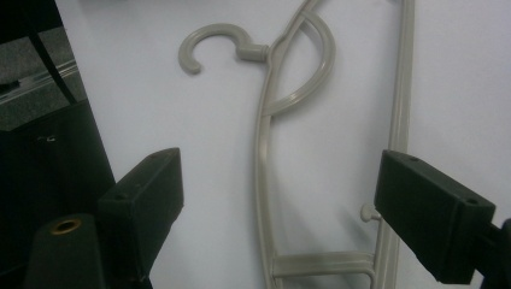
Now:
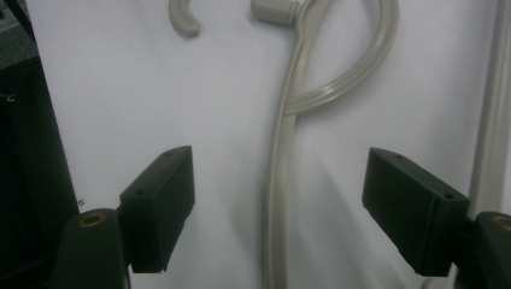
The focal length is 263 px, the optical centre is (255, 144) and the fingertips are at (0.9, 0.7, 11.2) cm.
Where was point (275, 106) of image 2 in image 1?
[256, 112]
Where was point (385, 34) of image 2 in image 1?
[327, 59]
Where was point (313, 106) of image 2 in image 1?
[283, 108]
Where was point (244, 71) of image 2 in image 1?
[233, 93]
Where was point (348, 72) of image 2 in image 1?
[306, 84]
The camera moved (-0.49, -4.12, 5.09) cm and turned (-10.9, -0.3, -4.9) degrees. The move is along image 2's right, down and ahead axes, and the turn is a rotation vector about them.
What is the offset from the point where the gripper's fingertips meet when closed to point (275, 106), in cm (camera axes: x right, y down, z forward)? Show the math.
Same point in image 1: (256, 112)
Lens distortion: small
With the camera's turn undone = (256, 112) rotated by (10.9, 0.3, 4.9) degrees = (263, 60)
Disparity in y = 60 - 106 = -46 px
Pixels from centre = 60 - 144 = -84 px
Depth = (focal length × move down - pixels from centre × move ahead) / disparity = (263 × (-4.12) - (-84) × 5.09) / (-46) = (-1083.56 - (-427.56)) / (-46) = -656 / (-46) = 14.3 cm
Right of the camera = (x - centre x) × depth / focal length = (275 - 255) × 14.3 / 263 = 1.1 cm
Down from the camera = (y - centre y) × depth / focal length = (106 - 144) × 14.3 / 263 = -2.1 cm
From the fingertips = (right, down, depth) - fingertips = (1.1, -2.1, 14.3) - (0.9, 0.7, 11.2) = (0.2, -2.8, 3.1) cm
Between the fingers? no
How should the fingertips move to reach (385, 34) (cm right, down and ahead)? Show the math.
Same point in image 1: (327, 59)
Lens distortion: small
With the camera's turn undone = (327, 59) rotated by (10.9, 0.3, 4.9) degrees = (344, 7)
Disparity in x = 344 - 385 = -41 px
Pixels from centre = 344 - 255 = 89 px
Depth = (focal length × move right - pixels from centre × move ahead) / disparity = (263 × (-0.49) - 89 × 5.09) / (-41) = (-128.87 - 453.01) / (-41) = -581.88 / (-41) = 14.2 cm
Right of the camera = (x - centre x) × depth / focal length = (385 - 255) × 14.2 / 263 = 7.0 cm
Down from the camera = (y - centre y) × depth / focal length = (34 - 144) × 14.2 / 263 = -5.9 cm
From the fingertips = (right, down, depth) - fingertips = (7.0, -5.9, 14.2) - (0.9, 0.7, 11.2) = (6.1, -6.6, 3.0) cm
Between the fingers? no
